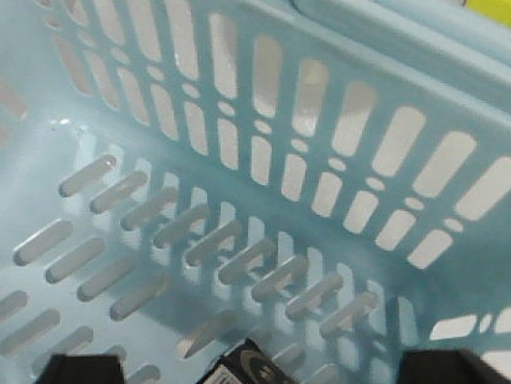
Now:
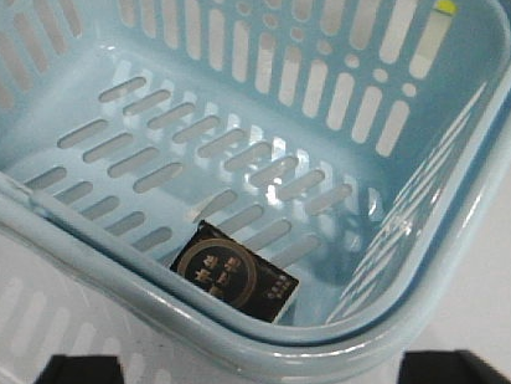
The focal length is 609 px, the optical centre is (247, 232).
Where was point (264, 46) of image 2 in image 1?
[258, 145]
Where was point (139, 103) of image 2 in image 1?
[109, 194]
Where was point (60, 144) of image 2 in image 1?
[17, 259]
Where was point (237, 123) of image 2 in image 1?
[232, 215]
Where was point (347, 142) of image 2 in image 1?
[370, 245]
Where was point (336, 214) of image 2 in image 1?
[359, 336]
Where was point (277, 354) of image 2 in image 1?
out of view
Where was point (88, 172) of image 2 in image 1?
[53, 295]
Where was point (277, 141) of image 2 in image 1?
[282, 237]
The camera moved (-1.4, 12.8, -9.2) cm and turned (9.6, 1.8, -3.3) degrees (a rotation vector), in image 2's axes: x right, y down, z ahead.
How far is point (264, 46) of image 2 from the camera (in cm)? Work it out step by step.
In image 1: (258, 145)
Lens distortion: small
With the camera's turn undone = (258, 145) rotated by (-9.6, -1.8, 3.3) degrees = (241, 248)
Parallax in y = 248 - 46 = 202 px
Pixels from centre = 248 - 232 = 16 px
Depth = (focal length × move down - pixels from centre × move ahead) / parallax = (609 × 12.8 - 16 × (-9.2)) / 202 = (7795.2 - (-147.2)) / 202 = 7942.4 / 202 = 39.3 cm
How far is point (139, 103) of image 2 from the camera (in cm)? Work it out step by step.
In image 1: (109, 194)
Lens distortion: small
With the camera's turn undone = (109, 194) rotated by (-9.6, -1.8, 3.3) degrees = (88, 288)
Parallax in y = 288 - 103 = 185 px
Pixels from centre = 288 - 232 = 56 px
Depth = (focal length × move down - pixels from centre × move ahead) / parallax = (609 × 12.8 - 56 × (-9.2)) / 185 = (7795.2 - (-515.2)) / 185 = 8310.4 / 185 = 44.9 cm
